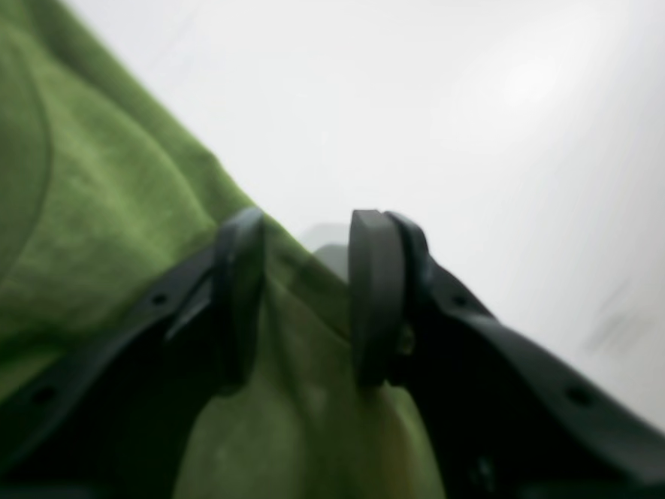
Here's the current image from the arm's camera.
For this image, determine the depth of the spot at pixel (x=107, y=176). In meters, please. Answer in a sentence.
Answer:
The spot at pixel (x=107, y=176) appears at a camera distance of 0.109 m.
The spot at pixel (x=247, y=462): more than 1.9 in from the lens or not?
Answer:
yes
